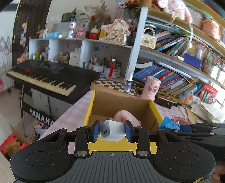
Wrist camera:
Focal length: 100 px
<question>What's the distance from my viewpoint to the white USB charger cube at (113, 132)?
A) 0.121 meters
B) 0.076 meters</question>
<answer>A</answer>
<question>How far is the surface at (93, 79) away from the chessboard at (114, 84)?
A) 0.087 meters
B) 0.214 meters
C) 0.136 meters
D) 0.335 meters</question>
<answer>C</answer>
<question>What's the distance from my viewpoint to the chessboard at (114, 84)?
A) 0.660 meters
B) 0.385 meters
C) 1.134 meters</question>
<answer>A</answer>
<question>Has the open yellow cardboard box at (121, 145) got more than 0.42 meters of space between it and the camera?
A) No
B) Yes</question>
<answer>A</answer>
